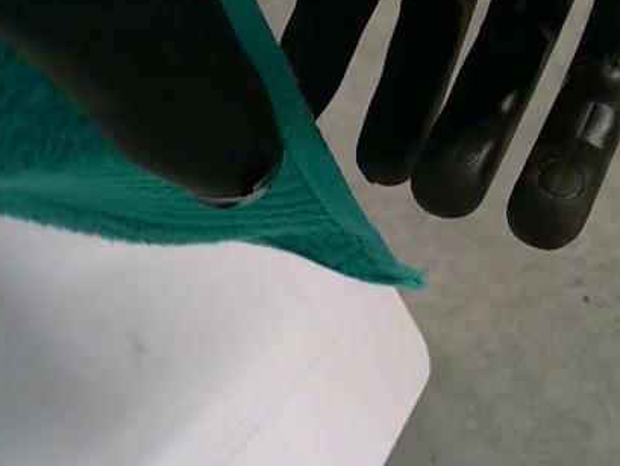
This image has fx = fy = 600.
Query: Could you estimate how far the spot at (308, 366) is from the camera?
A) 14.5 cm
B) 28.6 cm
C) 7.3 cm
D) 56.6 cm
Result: D)
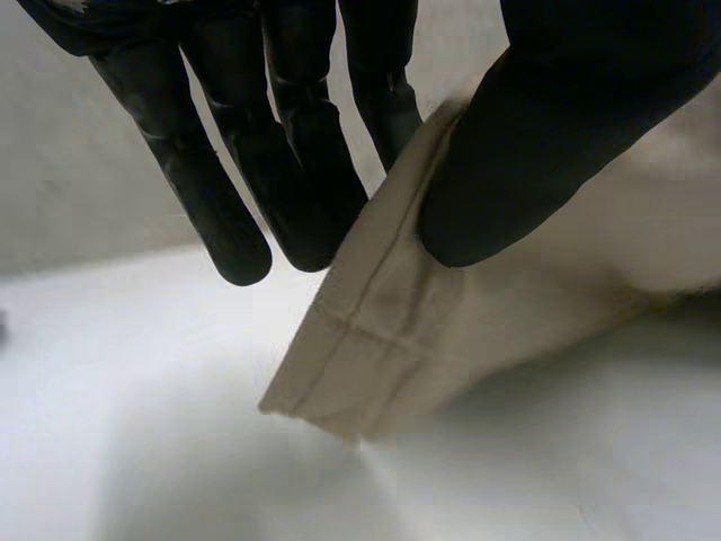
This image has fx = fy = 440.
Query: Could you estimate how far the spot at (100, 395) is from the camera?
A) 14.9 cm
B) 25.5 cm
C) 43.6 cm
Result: B)
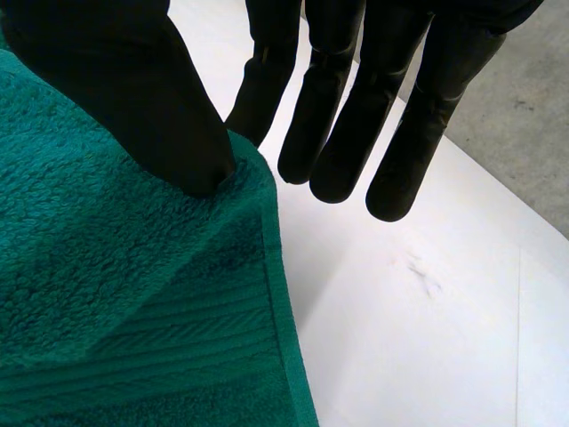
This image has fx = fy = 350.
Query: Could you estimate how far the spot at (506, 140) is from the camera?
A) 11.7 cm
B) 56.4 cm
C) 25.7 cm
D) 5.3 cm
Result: B)
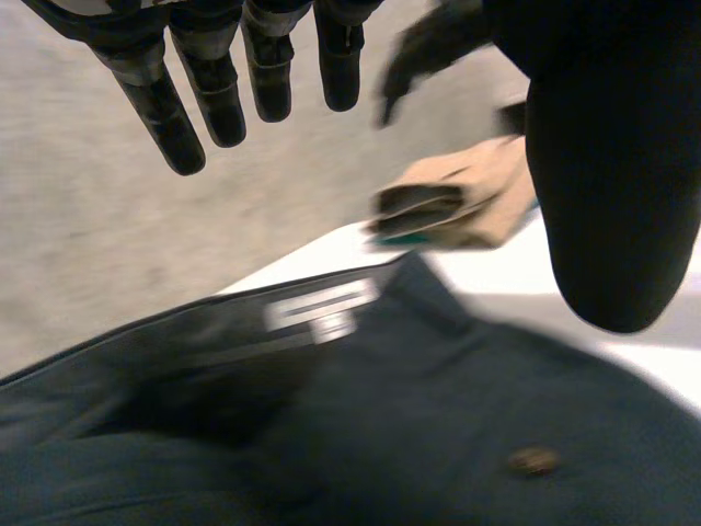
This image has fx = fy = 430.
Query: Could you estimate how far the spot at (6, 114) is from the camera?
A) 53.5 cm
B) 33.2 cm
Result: A)
